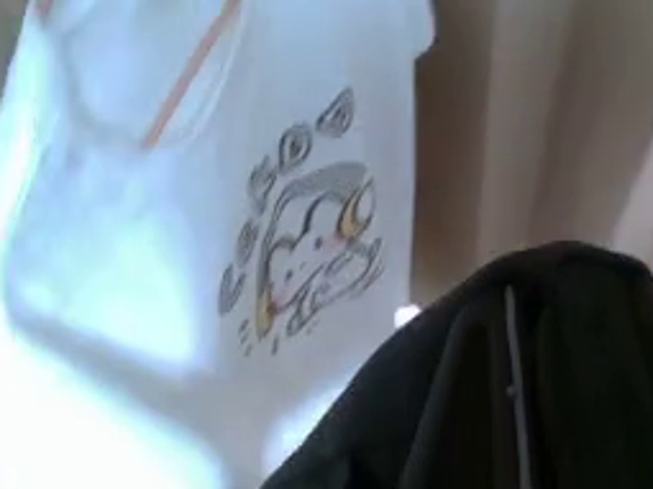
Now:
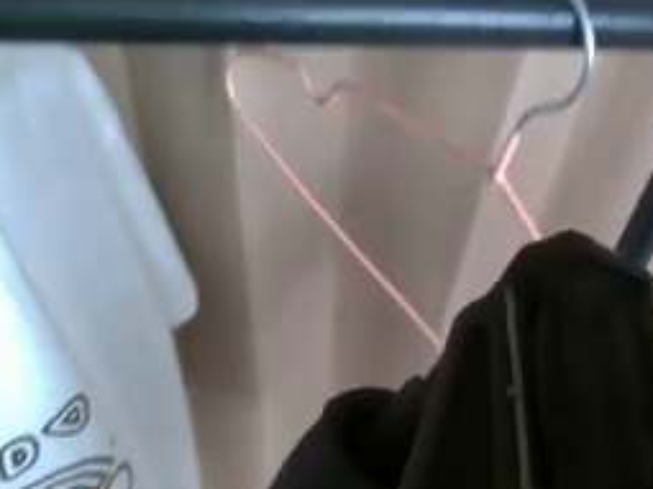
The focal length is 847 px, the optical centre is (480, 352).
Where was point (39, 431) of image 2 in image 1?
[314, 122]
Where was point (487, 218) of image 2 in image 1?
out of view
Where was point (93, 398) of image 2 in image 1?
[357, 99]
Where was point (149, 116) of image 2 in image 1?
out of view
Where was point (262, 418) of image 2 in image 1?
[480, 179]
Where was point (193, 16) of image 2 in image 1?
out of view
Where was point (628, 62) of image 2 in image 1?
out of view
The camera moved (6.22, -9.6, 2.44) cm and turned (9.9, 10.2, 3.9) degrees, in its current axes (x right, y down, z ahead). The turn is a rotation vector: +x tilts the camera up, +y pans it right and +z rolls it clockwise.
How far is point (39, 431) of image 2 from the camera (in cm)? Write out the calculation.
Same point in image 1: (314, 122)
Lens distortion: small
With the camera's turn undone = (314, 122) rotated by (-9.9, -10.2, -3.9) degrees = (147, 283)
Disparity in y = 283 - 431 = -148 px
Pixels from centre = 283 - 352 = -69 px
Depth = (focal length · move down - pixels from centre · move ahead) / disparity = (847 · (-9.6) - (-69) · 2.44) / (-148) = (-8131.2 - (-168.36)) / (-148) = -7962.84 / (-148) = 53.8 cm
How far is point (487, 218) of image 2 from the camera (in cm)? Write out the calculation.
Same point in image 1: out of view, so can't triangulate
Depth ≈ 75.6 cm
